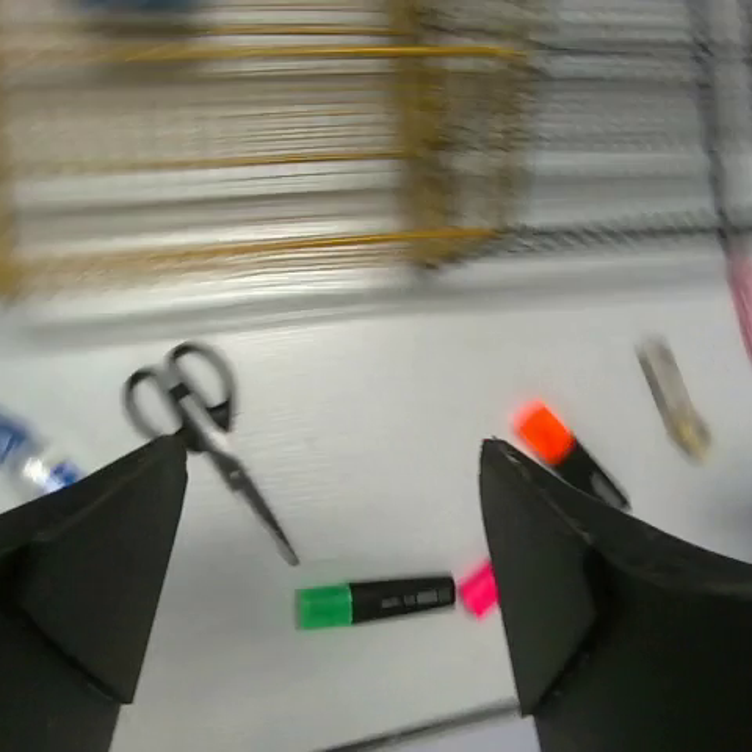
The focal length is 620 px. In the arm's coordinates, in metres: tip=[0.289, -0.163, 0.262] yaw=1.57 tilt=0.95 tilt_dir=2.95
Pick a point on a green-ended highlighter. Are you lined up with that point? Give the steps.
Green-ended highlighter: pixel (343, 603)
Where the gripper would land if lowered straight down: (246, 423)
Error right in the image ~ 0.061 m
Error up in the image ~ -0.114 m
Image right, in the arm's axes = (cos(yaw), sin(yaw)) = (cos(1.57), sin(1.57)) = (0.001, 1.000)
Image up, in the arm's axes = (-sin(yaw), cos(yaw)) = (-1.000, 0.001)
Move = error right * image right + error up * image up = 0.061 * (0.001, 1.000) + (-0.114) * (-1.000, 0.001) = (0.114, 0.061) m
New position = tip + move = (0.289, -0.163) + (0.114, 0.061) = (0.403, -0.102) m
Length of the move = sqrt(0.114**2 + 0.061**2) = 0.129 m
Lined up (within 0.02 m)? 0.129 >= 0.02, so no
